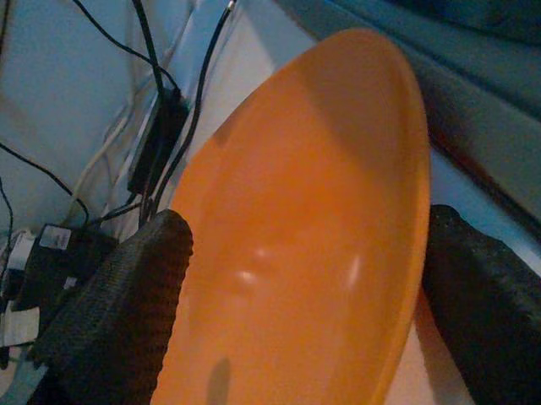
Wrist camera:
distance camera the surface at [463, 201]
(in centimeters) 10
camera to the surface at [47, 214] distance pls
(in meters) 0.51
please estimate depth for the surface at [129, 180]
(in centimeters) 43
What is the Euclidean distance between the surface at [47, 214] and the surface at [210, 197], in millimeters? 411
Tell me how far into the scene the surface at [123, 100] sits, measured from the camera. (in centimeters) 42
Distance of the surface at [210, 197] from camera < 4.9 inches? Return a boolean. false
